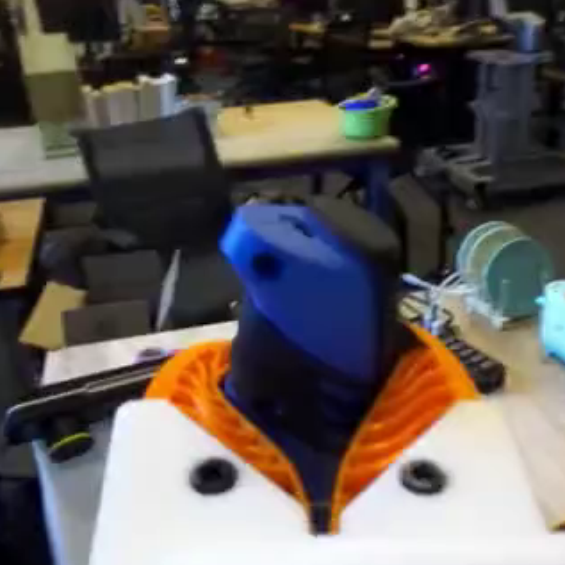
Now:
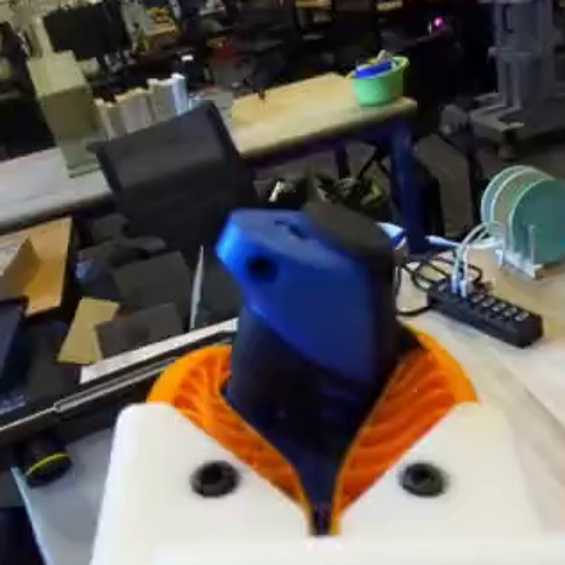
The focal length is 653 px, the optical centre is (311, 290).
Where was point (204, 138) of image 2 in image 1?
[189, 142]
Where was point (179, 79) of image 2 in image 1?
[170, 80]
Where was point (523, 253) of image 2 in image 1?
[492, 305]
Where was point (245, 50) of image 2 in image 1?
[232, 62]
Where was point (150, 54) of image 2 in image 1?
[138, 49]
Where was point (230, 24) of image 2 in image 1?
[224, 34]
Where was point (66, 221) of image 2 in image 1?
[39, 202]
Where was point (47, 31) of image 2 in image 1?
[38, 8]
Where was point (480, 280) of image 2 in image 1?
[450, 324]
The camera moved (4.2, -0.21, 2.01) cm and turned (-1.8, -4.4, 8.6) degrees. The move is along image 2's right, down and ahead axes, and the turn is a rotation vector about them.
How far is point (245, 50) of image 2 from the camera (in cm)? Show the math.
Match in image 1: (232, 62)
Lens distortion: small
With the camera's turn undone = (232, 62) rotated by (1.8, 4.4, -8.6) degrees = (247, 52)
Shift in x = 247 - 245 = 2 px, too small to triangulate
Depth by eye ≈ 434.4 cm
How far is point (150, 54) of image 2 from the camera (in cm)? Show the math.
Match in image 1: (138, 49)
Lens distortion: small
With the camera's turn undone = (138, 49) rotated by (1.8, 4.4, -8.6) degrees = (154, 55)
Shift in x = 154 - 150 = 4 px, too small to triangulate
Depth by eye ≈ 415.6 cm
